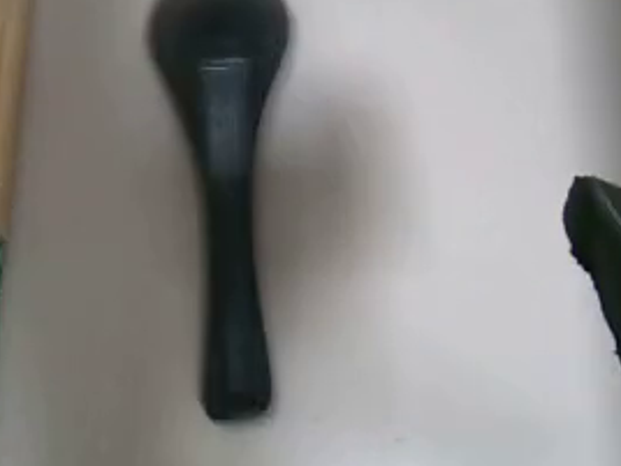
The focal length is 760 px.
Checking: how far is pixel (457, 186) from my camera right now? Around 26.8cm.
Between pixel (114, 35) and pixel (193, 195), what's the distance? Around 6.3cm, point to point.
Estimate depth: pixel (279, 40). Approximately 25.2cm.
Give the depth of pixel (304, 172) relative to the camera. The camera is 26.0cm from pixel (304, 172).
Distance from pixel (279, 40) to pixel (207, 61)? Straight line: 2.7cm.
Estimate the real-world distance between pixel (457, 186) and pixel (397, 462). Roughly 9.4cm.
